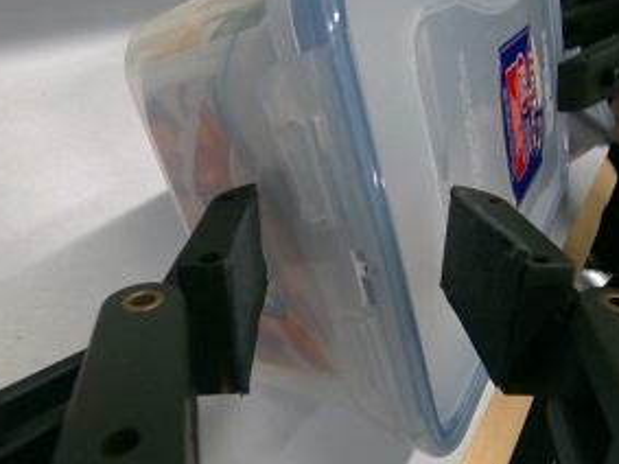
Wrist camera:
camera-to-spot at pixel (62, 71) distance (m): 0.182
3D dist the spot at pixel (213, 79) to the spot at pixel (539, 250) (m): 0.080
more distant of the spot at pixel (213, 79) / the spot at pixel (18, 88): spot at pixel (18, 88)
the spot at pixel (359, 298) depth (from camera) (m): 0.111
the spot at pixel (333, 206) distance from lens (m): 0.102
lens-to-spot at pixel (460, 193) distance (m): 0.107
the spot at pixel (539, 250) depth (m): 0.079
